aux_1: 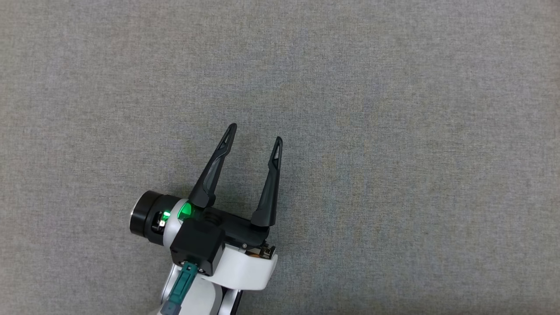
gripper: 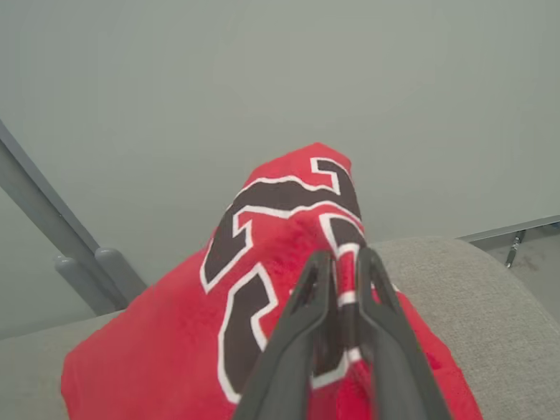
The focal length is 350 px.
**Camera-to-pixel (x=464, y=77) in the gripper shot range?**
~49.3cm.

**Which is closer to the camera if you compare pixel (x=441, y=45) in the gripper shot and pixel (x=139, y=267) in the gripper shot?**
Pixel (x=441, y=45) in the gripper shot.

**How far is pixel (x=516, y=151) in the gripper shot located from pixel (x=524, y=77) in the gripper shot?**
~12.6cm.

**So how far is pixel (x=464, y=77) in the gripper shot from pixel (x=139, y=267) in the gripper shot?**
~63.1cm.

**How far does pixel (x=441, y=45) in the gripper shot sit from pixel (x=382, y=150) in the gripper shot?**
~16.8cm.

